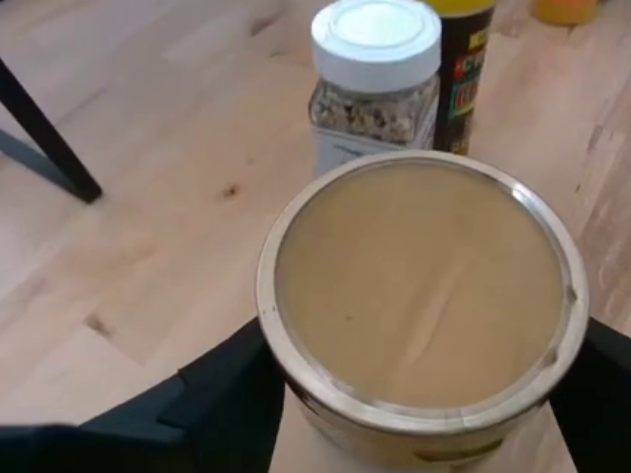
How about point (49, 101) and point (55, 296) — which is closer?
point (55, 296)

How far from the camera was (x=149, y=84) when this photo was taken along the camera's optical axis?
0.334 meters

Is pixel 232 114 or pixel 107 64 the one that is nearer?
pixel 232 114

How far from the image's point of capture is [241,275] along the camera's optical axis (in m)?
0.237

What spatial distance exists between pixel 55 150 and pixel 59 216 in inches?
1.58

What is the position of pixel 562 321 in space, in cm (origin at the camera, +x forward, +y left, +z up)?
(7.5, -4.1, -1.4)

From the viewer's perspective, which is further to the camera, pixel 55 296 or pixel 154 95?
pixel 154 95

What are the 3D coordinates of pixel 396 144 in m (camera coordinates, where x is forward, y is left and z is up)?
(0.172, -0.030, 0.033)

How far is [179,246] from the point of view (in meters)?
0.251

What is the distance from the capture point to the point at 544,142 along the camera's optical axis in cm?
27.3

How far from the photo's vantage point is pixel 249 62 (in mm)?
340

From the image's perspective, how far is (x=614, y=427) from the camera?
0.218 ft

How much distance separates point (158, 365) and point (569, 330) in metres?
0.181

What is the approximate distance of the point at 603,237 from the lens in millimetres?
230

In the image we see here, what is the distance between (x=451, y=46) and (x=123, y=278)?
0.607 feet

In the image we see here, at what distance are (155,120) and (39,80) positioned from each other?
10.0 centimetres

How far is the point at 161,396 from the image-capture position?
6.7 cm

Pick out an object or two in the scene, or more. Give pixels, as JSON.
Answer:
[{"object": "tan jar", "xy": [420, 287]}]
